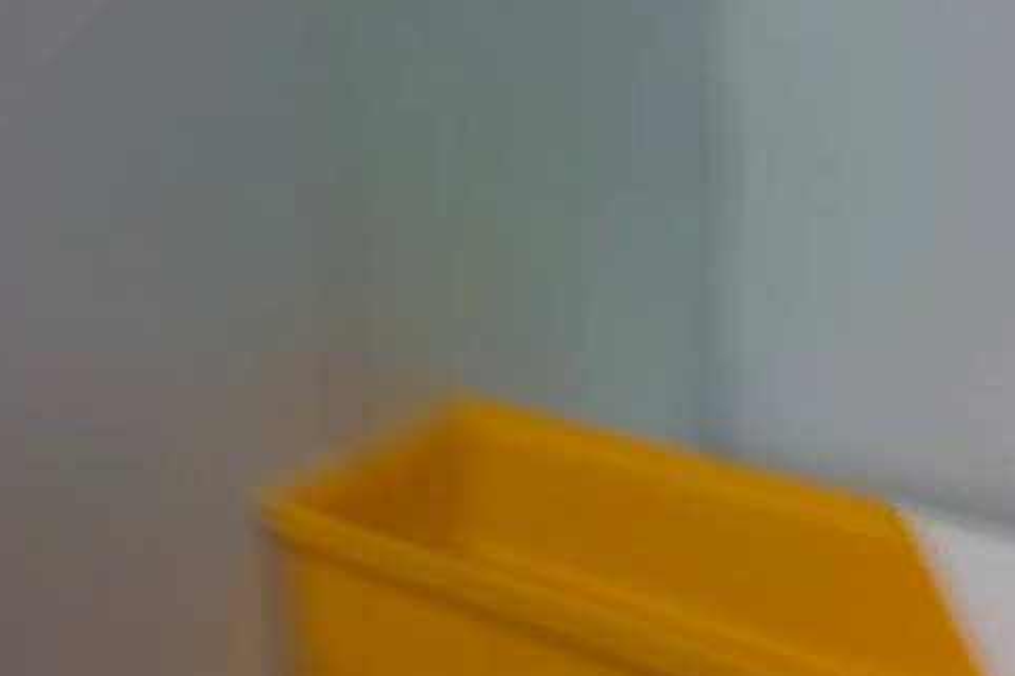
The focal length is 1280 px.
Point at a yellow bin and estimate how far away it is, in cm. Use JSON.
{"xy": [502, 546], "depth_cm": 55.7}
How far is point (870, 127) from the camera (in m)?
0.78
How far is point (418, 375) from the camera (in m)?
0.51
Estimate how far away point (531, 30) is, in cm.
56.3
